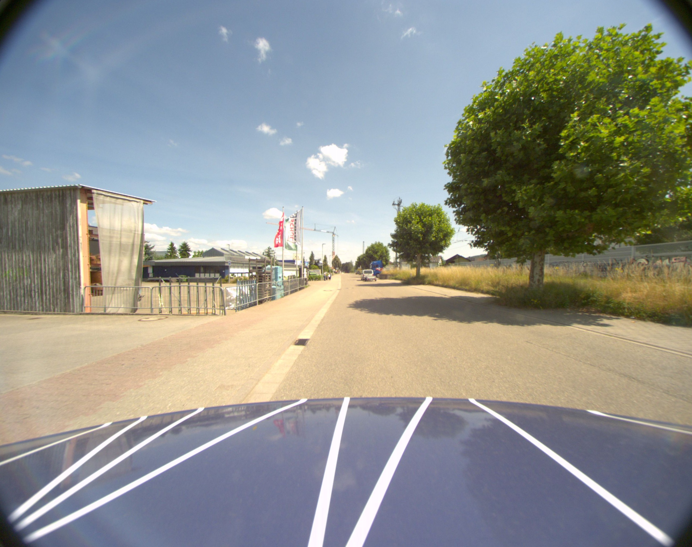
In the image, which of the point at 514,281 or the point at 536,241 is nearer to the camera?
the point at 536,241

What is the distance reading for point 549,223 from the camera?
287 inches

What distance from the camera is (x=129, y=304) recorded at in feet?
31.5

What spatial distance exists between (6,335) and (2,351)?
2507 millimetres

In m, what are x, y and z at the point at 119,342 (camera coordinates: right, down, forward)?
(-5.53, 1.61, 5.91)

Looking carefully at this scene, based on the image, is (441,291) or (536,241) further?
(441,291)

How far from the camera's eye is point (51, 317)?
9431 mm

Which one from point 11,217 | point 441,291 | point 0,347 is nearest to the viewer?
point 0,347

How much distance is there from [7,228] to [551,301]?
21.3 meters

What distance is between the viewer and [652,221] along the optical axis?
20.8 feet

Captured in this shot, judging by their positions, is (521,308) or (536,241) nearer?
(536,241)

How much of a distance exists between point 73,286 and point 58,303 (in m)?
1.07

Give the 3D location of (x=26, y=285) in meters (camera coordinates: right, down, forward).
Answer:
(-12.91, 0.36, 9.76)

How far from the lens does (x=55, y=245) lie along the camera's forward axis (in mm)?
9442

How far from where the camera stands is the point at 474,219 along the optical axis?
1050cm

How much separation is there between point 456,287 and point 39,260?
75.8 ft

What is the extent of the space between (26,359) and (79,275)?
6282 mm

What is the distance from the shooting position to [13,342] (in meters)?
6.14

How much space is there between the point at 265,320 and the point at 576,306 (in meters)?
11.2

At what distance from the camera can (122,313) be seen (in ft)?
32.0

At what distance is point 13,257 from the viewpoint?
32.1ft

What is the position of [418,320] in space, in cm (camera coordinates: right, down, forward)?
(246, 152, 838)

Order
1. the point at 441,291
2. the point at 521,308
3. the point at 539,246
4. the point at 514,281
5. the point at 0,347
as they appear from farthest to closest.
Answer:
1. the point at 441,291
2. the point at 514,281
3. the point at 521,308
4. the point at 539,246
5. the point at 0,347
